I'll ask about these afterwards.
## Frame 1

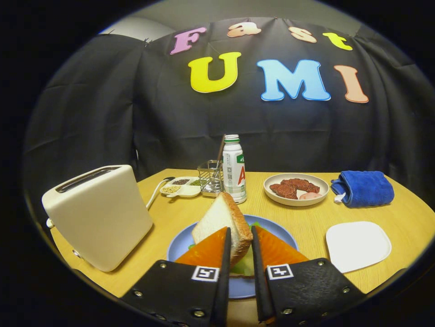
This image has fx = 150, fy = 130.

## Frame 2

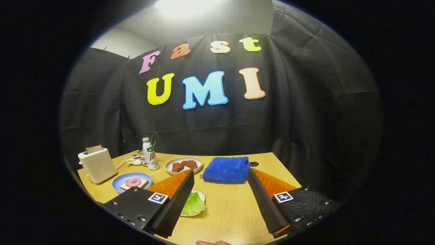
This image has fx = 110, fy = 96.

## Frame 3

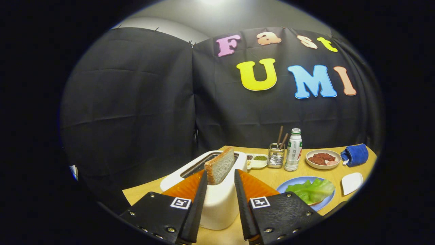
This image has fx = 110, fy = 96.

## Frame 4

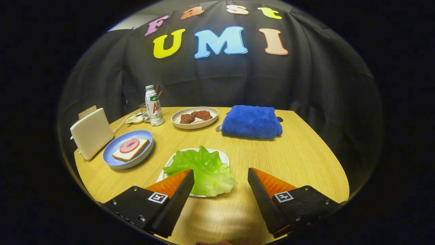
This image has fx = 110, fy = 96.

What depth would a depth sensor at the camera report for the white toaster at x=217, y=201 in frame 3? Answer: 10.7 cm.
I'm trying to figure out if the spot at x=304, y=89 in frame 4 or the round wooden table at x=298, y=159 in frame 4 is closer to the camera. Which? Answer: The round wooden table at x=298, y=159 in frame 4.
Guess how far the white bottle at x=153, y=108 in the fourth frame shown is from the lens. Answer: 42.0 cm.
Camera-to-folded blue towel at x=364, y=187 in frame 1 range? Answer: 24.3 cm.
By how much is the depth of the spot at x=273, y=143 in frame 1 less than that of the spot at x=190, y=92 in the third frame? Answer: 28.8 cm.
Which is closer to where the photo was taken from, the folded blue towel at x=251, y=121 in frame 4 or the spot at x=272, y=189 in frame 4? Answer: The spot at x=272, y=189 in frame 4.
